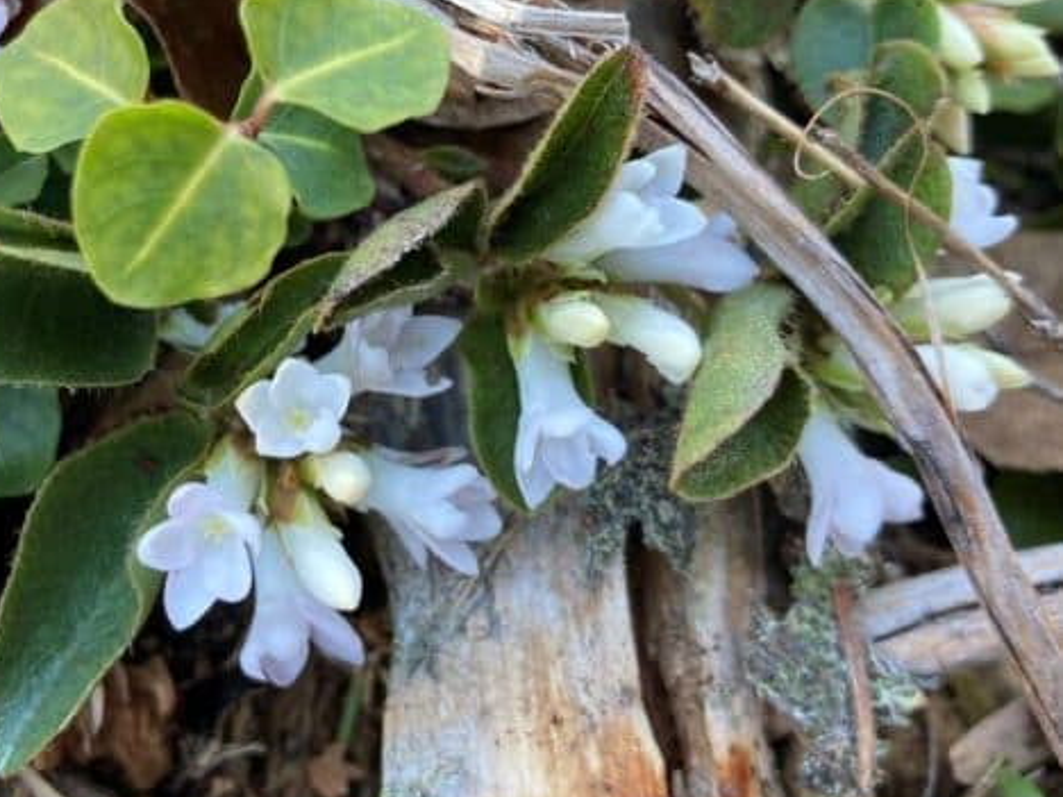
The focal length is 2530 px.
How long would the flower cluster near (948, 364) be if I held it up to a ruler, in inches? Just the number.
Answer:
1.7
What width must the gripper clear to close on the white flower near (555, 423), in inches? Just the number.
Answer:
0.4
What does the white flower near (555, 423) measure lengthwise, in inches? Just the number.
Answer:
0.7
